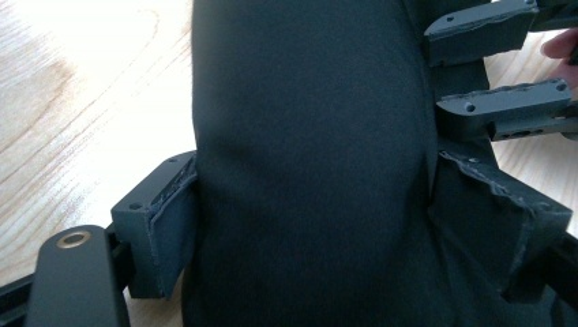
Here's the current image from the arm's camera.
the cloth at [307, 102] distance from viewpoint (millimeters): 83
spatial distance the cloth at [307, 102] to point [30, 87] (millimeters): 102
point [30, 87] depth (from camera) (millimeters): 107
point [349, 169] camera depth (millimeters): 81
distance between point [289, 112] and point [321, 200] (millimeters): 26
point [547, 109]/point [545, 259] closer to camera: point [545, 259]
point [349, 169] to point [545, 259] dist (millimeters): 46
sensor-to-point [321, 200] distance (millimeters): 80
